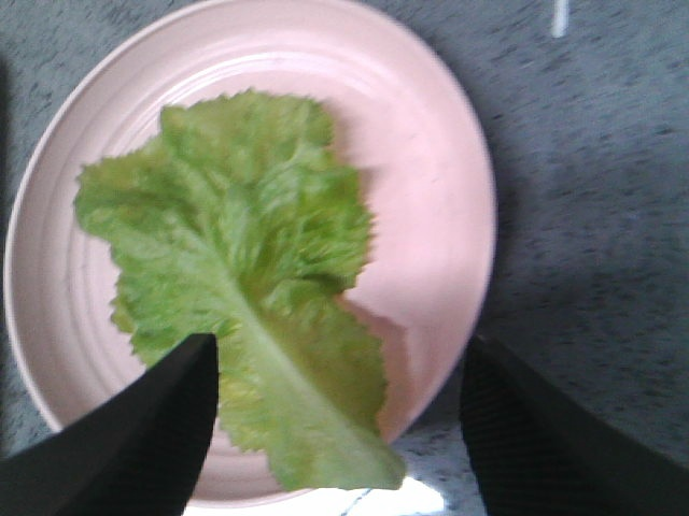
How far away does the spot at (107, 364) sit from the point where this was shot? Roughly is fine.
9 inches
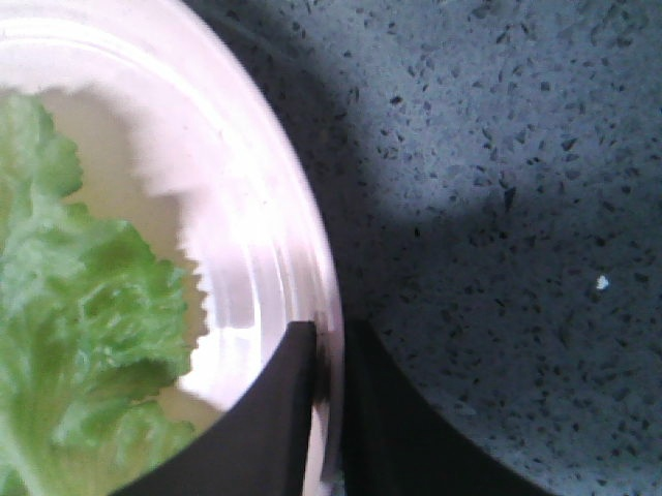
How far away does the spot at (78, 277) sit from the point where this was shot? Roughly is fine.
6 inches
